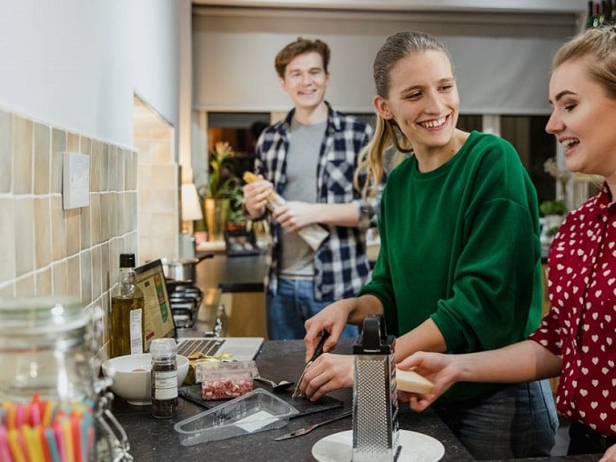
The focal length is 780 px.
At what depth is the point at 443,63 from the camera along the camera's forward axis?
1.71 metres

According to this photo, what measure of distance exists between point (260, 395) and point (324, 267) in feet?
5.14

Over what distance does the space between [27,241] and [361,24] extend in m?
4.59

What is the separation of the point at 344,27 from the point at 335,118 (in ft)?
8.14

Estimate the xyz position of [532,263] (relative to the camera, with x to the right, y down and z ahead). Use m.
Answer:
(0.47, 0.07, 1.63)

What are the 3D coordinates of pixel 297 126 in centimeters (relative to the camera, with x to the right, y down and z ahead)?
(-5, -44, 326)

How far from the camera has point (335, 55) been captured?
5.40 metres

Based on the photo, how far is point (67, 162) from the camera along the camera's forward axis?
1340 millimetres

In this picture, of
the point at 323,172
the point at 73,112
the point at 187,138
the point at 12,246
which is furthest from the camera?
the point at 187,138

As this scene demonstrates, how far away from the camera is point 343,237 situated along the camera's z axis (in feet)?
9.96

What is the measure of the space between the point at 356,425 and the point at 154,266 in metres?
0.94

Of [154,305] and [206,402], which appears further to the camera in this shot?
[154,305]

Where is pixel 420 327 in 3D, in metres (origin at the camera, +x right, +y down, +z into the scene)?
(0.23, 0.20, 1.58)

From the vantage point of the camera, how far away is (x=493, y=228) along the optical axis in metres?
1.60

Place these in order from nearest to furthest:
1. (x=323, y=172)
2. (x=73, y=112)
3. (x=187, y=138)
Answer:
(x=73, y=112), (x=323, y=172), (x=187, y=138)

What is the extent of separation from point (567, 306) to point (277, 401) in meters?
0.57

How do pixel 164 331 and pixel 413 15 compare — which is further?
pixel 413 15

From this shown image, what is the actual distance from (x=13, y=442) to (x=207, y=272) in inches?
126

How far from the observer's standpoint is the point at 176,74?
4.38 m

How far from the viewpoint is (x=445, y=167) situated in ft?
5.70

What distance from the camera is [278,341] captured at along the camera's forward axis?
2117 mm

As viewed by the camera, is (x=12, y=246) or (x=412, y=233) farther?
(x=412, y=233)

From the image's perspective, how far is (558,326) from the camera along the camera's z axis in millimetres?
1532
